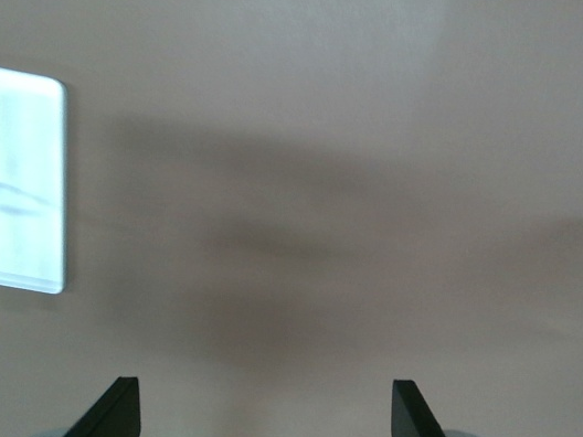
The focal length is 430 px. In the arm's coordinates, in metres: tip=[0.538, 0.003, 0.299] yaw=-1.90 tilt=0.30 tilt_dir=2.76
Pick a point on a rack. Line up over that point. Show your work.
Rack: pixel (28, 179)
Spot straight below the gripper: (288, 177)
Error right in the image ≈ -0.272 m
Error up in the image ≈ 0.004 m
Image right, in the arm's axes = (cos(yaw), sin(yaw)) = (cos(-1.90), sin(-1.90)) = (-0.323, -0.946)
Image up, in the arm's axes = (-sin(yaw), cos(yaw)) = (0.946, -0.323)
Move = error right · image right + error up · image up = -0.272 · (-0.323, -0.946) + 0.004 · (0.946, -0.323) = (0.092, 0.256) m
New position = tip + move = (0.538, 0.003) + (0.092, 0.256) = (0.630, 0.259) m
Distance to move = √(0.092² + 0.256²) = 0.272 m
Lined up before moving (within 0.02 m)? 0.272 ≥ 0.02, so no
